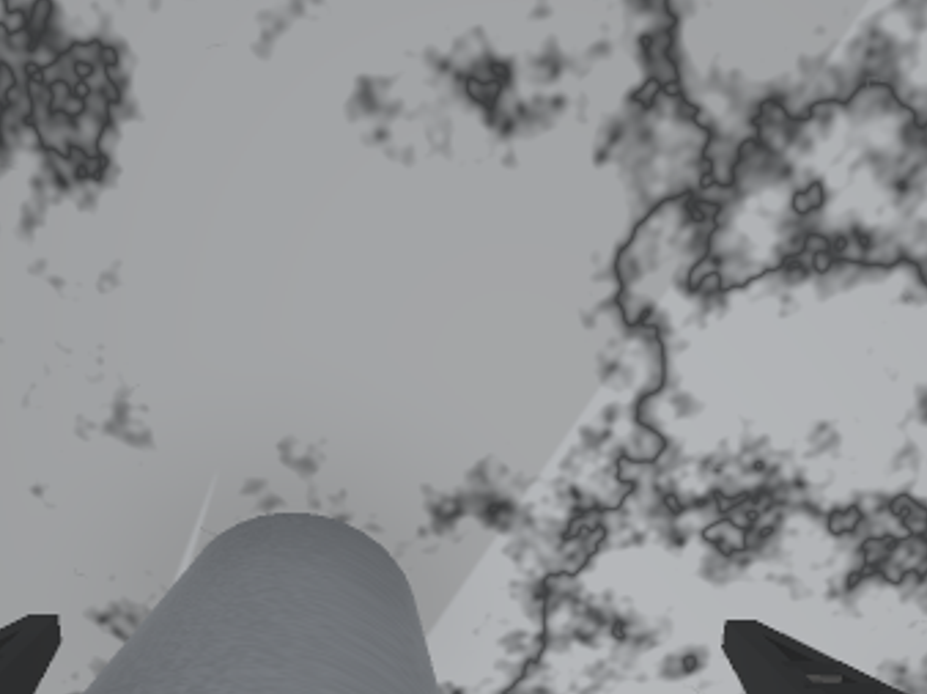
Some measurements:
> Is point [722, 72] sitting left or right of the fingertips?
right
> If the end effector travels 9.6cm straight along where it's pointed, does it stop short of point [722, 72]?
No.
